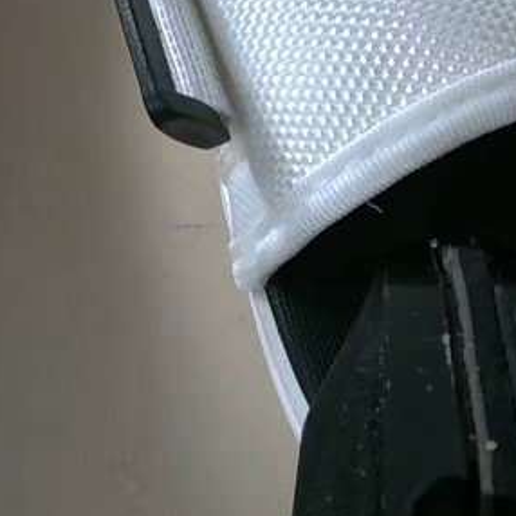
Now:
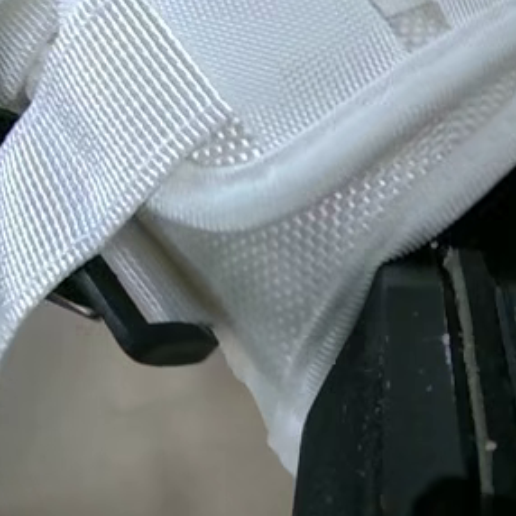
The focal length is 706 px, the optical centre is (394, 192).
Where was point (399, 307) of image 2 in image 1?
on the gripper
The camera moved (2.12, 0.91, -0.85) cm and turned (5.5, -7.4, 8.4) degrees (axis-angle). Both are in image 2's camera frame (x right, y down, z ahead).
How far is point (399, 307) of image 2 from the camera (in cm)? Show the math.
Match in image 1: it moves with the camera, so can't triangulate
Depth: about 7.0 cm
